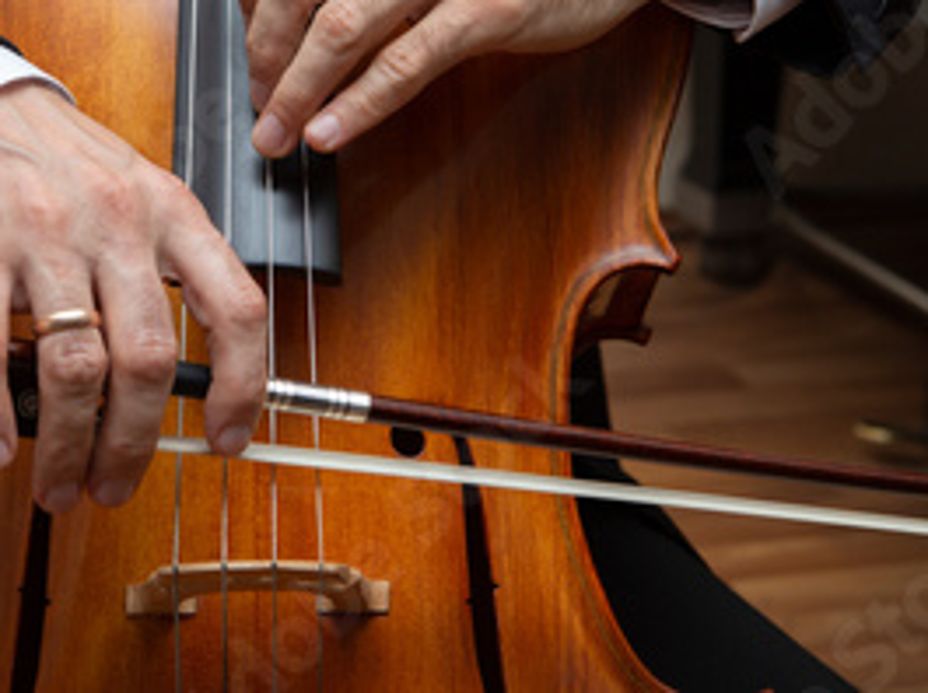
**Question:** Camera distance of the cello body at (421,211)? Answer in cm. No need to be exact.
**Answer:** Roughly 102 cm from the viewpoint.

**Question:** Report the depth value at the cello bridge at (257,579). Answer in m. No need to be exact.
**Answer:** I'd say 0.93 m.

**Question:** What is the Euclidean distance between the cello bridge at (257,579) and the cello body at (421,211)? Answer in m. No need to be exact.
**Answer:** Estimated: 0.16 m.

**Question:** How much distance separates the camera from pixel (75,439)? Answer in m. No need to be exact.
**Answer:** Pixel (75,439) sits about 0.87 m away.

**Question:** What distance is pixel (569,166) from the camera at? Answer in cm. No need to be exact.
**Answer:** Pixel (569,166) sits about 104 cm away.

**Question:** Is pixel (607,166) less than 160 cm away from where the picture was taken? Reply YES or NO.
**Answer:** YES

